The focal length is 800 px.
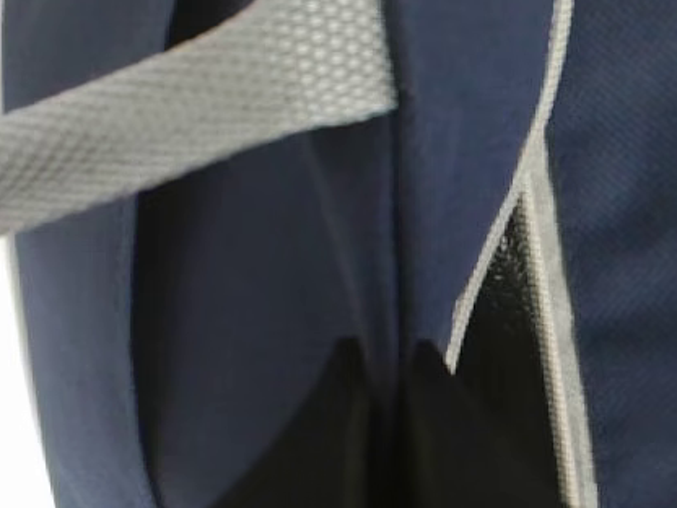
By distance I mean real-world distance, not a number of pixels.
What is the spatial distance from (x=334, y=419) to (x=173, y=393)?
0.07 m

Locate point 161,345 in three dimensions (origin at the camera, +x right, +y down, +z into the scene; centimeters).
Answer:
(-3.4, 1.8, 15.9)

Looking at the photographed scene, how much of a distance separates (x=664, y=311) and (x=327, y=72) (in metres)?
0.07

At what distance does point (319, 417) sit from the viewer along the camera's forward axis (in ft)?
0.30

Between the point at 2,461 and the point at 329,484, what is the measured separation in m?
0.25

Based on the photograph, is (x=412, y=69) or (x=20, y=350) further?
(x=20, y=350)

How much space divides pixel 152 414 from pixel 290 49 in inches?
3.43

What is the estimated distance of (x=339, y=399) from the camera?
9.7 cm

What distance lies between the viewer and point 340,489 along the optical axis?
0.08 metres

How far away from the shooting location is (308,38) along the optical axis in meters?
0.11

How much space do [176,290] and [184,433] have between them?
0.03m

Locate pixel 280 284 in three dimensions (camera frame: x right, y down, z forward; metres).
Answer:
(-0.010, 0.005, 0.135)

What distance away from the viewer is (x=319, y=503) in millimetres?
75

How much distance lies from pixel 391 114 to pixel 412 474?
0.154ft

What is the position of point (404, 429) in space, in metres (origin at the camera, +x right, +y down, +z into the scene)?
(0.008, 0.021, 0.097)

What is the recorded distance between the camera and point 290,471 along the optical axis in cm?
8.2

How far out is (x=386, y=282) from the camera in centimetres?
11.1

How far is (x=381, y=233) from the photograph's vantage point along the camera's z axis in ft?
0.36

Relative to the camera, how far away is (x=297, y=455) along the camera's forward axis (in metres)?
0.09
